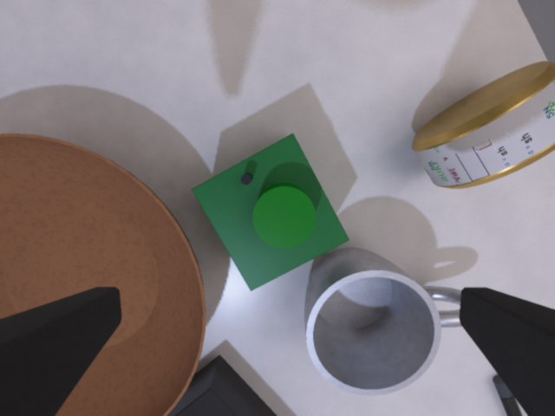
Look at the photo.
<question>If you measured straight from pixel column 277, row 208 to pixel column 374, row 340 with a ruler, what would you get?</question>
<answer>14.0 cm</answer>
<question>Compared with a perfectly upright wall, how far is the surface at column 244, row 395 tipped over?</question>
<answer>0 deg</answer>
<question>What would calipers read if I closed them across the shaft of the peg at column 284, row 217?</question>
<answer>3.2 cm</answer>
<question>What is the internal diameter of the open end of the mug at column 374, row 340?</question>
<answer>7.0 cm</answer>
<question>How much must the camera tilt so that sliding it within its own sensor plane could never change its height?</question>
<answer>9 deg</answer>
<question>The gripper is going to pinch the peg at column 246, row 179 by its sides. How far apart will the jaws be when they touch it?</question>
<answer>0.6 cm</answer>
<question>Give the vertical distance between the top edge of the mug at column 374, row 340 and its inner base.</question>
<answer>6.5 cm</answer>
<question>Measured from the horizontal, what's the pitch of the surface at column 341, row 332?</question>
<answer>80 deg</answer>
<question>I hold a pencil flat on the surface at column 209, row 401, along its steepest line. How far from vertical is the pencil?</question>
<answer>90 deg</answer>
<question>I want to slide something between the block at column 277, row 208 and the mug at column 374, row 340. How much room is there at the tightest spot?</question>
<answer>1.6 cm</answer>
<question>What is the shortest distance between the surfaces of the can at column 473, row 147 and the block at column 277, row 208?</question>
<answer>6.1 cm</answer>
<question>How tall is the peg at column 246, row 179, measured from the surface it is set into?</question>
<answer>1.2 cm</answer>
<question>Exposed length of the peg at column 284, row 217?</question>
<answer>2.0 cm</answer>
